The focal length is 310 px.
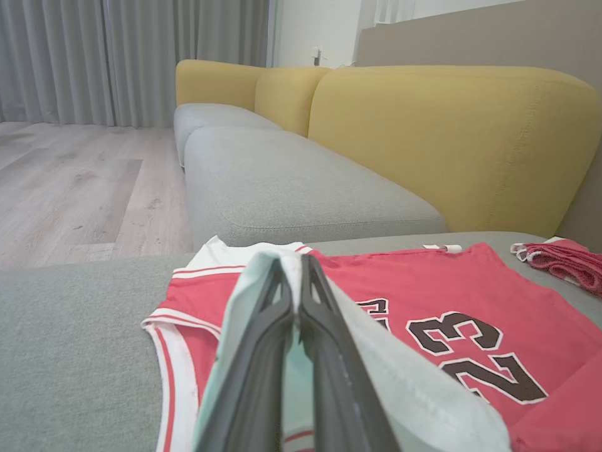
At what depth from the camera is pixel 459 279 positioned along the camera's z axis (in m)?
0.359

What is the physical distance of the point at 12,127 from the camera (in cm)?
257.7

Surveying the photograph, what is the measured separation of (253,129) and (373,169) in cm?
57.6

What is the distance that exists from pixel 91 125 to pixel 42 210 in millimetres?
2268

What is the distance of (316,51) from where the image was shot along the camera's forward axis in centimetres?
217.4

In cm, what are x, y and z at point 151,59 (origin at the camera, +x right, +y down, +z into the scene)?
(-146.0, -162.4, 297.9)

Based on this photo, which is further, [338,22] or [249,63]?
[249,63]

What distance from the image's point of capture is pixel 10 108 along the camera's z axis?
2730 mm

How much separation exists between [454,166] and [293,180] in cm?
40.2

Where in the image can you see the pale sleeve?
(426, 402)

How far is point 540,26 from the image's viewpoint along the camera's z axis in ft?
2.784

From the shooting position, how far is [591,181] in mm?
747

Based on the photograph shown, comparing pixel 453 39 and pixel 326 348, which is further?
pixel 453 39

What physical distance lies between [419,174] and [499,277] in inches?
21.54

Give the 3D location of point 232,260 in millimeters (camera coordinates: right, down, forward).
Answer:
(-82, 41, 366)

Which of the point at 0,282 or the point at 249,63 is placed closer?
the point at 0,282

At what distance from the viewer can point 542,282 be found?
0.387 meters

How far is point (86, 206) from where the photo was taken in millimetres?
1303
